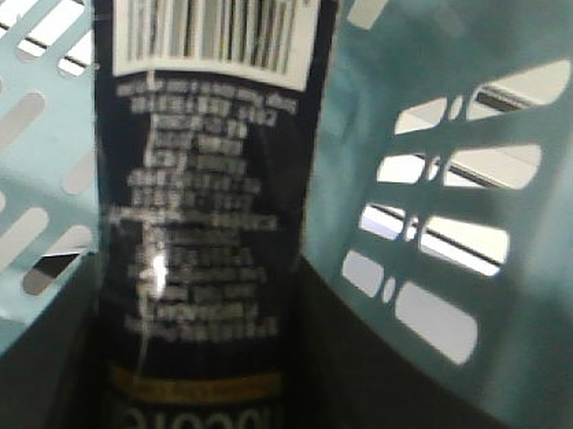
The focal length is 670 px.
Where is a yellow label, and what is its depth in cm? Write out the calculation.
Location: (259, 387)
Edge pixels: (113, 383), (280, 391)
Apparent span = sqrt((280 - 113)^2 + (391 - 383)^2) = 167 px
Physical span ≈ 2.3 cm
Distance from the camera = focal length * physical span / apparent span = 670 * 2.3 / 167 = 9.2 cm
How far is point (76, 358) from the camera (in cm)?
8.1
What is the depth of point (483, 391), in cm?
10.4
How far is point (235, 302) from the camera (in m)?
0.089
